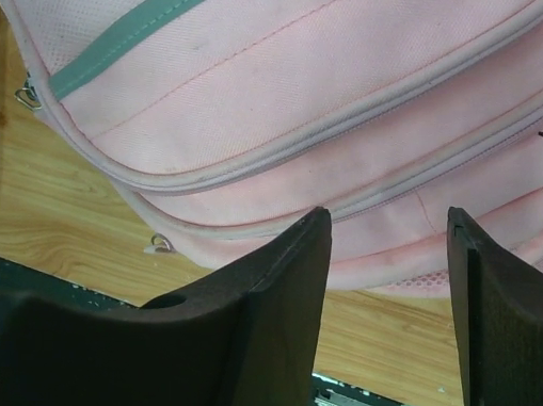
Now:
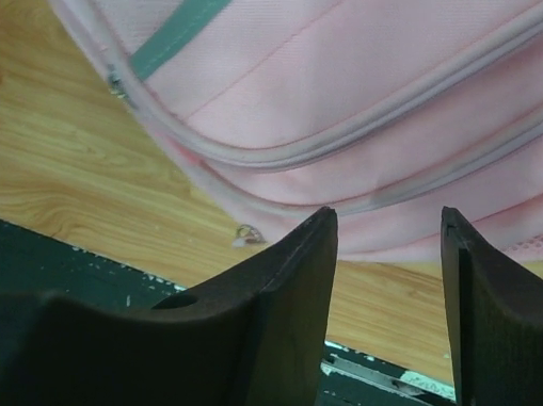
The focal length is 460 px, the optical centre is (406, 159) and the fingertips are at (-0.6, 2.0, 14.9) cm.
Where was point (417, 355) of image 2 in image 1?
[413, 389]
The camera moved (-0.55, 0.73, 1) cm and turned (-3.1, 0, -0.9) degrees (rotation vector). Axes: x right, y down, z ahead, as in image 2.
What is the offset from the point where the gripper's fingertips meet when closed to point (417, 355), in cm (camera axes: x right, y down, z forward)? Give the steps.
In image 1: (413, 389)
Lens distortion: small
With the camera's turn undone = (413, 389) rotated by (3.1, 0, 0.9) degrees = (409, 359)
Shift in x = 409 - 417 = -8 px, too small to triangulate
Depth: about 30.3 cm
Right of the camera = (x - centre x) * depth / focal length = (417 - 406) * 30.3 / 460 = 0.7 cm
Down from the camera = (y - centre y) * depth / focal length = (355 - 159) * 30.3 / 460 = 12.9 cm
From the fingertips = (right, down, depth) - fingertips = (0.7, 12.9, 30.3) - (-0.6, 2.0, 14.9) = (1.3, 10.9, 15.4) cm
If I closed now, would that point be between the fingertips? no
